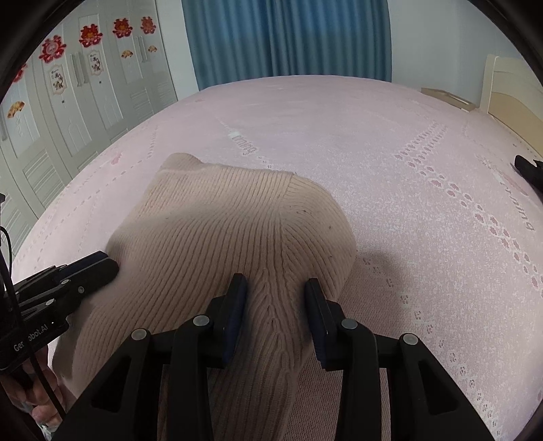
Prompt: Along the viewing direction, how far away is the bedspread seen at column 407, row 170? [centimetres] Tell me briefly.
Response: About 26.3cm from the camera.

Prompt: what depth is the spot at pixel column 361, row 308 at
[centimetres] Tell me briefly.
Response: 14.4cm or so.

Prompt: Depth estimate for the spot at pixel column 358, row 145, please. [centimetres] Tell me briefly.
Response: Maybe 32.2cm.

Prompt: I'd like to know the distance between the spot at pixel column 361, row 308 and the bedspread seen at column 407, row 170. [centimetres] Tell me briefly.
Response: Looks like 23.5cm.

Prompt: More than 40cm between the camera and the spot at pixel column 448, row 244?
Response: no

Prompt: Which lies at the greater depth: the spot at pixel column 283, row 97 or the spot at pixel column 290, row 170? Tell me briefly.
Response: Looks like the spot at pixel column 283, row 97.

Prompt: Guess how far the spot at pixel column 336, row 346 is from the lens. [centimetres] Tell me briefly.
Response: 7.3cm.

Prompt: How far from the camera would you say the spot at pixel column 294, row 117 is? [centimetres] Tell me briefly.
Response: It's roughly 44.1cm from the lens.

